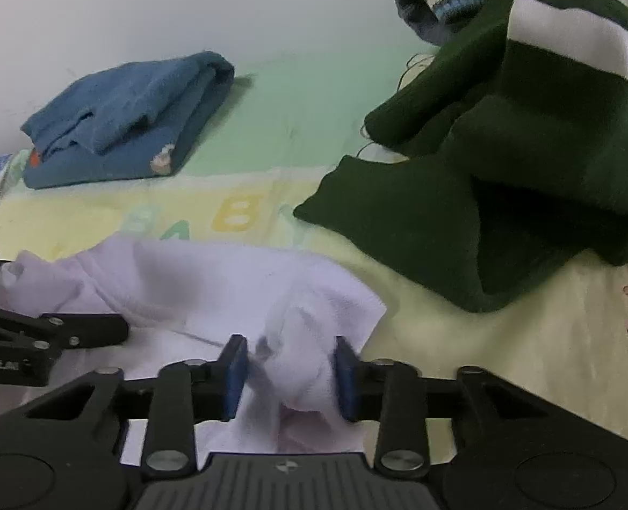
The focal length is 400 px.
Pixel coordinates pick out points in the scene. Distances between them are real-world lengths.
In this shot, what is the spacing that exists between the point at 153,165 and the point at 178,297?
0.176 m

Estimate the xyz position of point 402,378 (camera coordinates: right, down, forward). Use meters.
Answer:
(0.021, 0.029, 0.088)

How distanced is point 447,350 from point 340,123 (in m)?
0.222

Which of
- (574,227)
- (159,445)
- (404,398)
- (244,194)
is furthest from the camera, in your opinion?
(244,194)

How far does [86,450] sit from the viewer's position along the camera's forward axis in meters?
0.052

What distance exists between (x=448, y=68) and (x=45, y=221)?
371 mm

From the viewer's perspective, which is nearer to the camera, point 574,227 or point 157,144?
point 574,227

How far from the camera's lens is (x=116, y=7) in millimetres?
418

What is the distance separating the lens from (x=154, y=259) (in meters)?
0.200

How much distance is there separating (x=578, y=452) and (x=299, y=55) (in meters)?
0.485

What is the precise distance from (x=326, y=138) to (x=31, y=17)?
549 mm

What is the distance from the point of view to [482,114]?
0.558 ft

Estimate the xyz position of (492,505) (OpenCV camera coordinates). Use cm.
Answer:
(2.6, 3.5, 4.4)

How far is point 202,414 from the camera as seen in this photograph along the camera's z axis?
0.086 meters

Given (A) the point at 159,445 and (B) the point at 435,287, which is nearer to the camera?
(A) the point at 159,445

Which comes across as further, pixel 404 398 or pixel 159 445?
pixel 404 398

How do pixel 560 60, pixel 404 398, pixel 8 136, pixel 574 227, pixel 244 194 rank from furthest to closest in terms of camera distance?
pixel 8 136
pixel 244 194
pixel 574 227
pixel 560 60
pixel 404 398

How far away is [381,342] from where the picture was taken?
0.171 metres

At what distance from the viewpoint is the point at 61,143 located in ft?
1.110

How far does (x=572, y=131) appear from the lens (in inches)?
6.04

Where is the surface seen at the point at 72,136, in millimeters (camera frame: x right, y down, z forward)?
(-241, -119, 334)

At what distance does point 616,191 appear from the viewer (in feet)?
0.500

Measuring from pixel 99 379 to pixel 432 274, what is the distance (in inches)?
6.07
